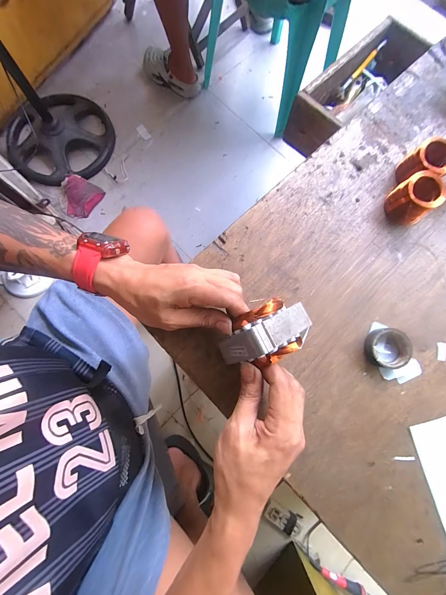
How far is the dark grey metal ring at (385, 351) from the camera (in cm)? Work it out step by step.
Edges: (363, 348), (412, 348)
True span across the line of sight ≈ 5.9 cm
Span in the image = 412 - 363 = 49 px
Focal length ≈ 260 px
Depth = focal length · true span / span in the image = 260 · 5.9 / 49 = 31.3 cm
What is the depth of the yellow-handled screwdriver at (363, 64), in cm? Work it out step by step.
Edges: (386, 40), (342, 90)
True span across the line of sight ≈ 16.0 cm
Span in the image = √((386 - 342)² + (90 - 40)²) = 67 px
Depth = focal length · true span / span in the image = 260 · 16.0 / 67 = 62.1 cm
